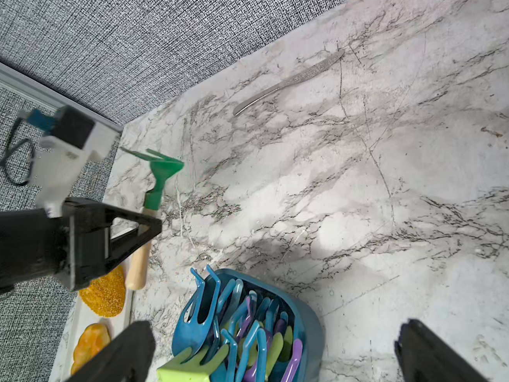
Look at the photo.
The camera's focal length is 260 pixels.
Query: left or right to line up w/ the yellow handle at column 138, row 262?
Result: Left, I think.
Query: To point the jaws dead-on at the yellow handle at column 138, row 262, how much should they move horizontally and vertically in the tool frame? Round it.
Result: Move the gripper 16 centimeters to the left and 11 centimeters down.
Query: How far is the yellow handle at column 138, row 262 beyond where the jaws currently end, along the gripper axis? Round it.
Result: Approximately 17 centimeters.
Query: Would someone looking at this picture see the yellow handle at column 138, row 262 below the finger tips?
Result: No.
